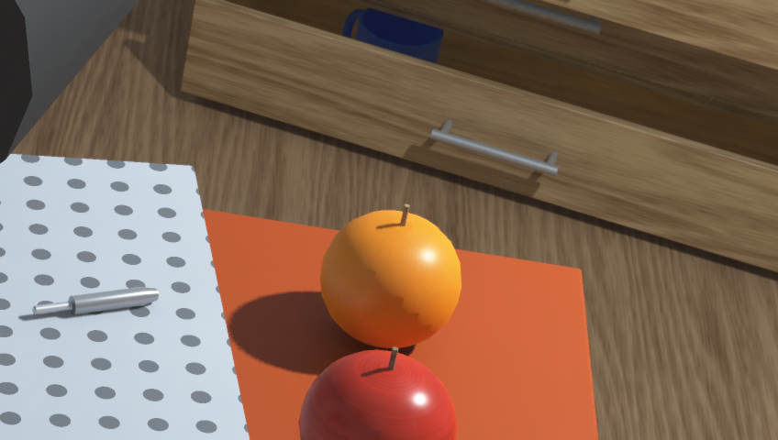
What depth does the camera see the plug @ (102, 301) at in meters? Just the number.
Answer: 1.192
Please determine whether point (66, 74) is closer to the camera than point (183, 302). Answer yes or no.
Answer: Yes
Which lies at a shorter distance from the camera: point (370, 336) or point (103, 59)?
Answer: point (370, 336)
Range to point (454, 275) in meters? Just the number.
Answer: 1.196
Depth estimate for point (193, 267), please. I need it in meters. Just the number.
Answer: 1.240
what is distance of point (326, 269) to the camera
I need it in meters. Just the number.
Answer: 1.198
